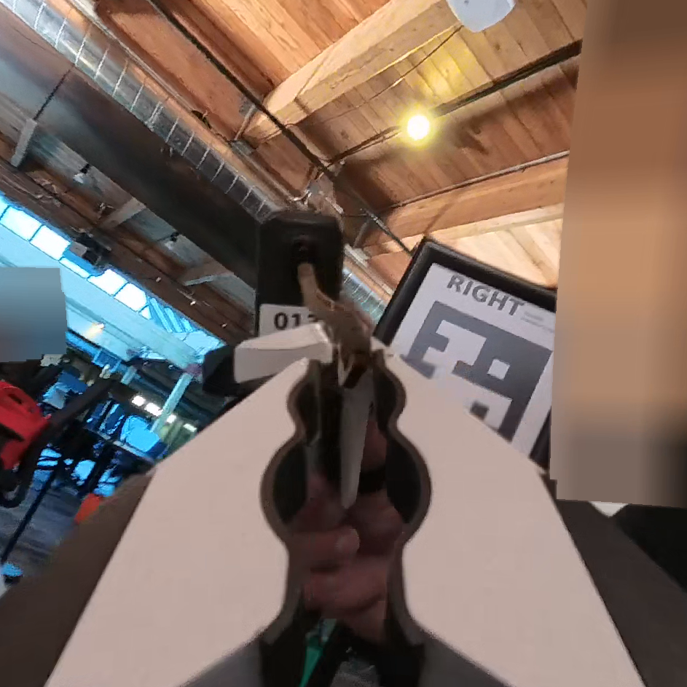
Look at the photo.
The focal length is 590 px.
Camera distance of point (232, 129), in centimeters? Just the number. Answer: 461.5
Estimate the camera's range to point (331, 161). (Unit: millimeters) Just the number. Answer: 4770
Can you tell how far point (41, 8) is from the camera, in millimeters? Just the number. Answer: 3546
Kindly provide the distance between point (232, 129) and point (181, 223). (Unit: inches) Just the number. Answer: 30.8
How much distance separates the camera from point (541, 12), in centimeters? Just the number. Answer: 295.9
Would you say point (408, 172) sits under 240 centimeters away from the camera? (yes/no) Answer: no
